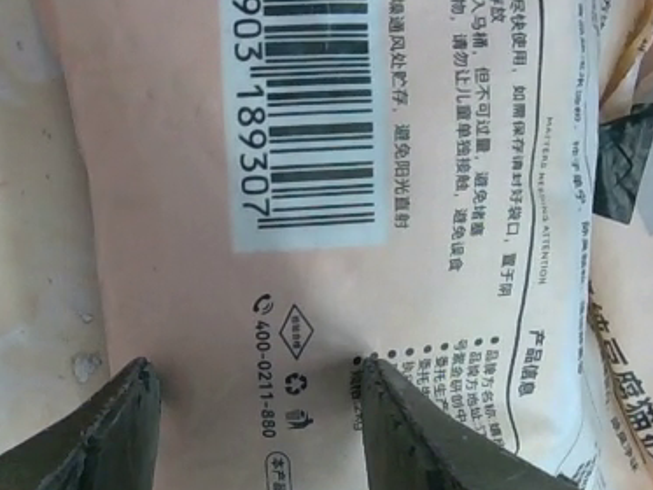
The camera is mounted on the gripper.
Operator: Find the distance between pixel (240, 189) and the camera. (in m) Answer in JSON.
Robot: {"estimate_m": 0.136}
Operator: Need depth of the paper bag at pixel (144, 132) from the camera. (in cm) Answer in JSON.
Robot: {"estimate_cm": 13.8}
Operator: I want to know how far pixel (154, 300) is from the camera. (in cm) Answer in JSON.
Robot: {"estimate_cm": 14.4}
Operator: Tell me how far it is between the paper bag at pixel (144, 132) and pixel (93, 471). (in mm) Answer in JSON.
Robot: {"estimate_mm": 73}
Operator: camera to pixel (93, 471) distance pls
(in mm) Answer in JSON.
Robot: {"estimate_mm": 88}
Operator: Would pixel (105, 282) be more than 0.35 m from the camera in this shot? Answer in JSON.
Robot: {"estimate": false}
